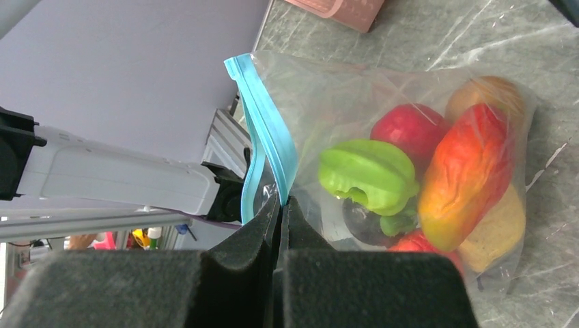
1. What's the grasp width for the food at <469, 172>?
That'd be about 62 mm.
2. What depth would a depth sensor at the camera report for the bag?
That's 220 mm.
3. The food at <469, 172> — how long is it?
Approximately 108 mm.
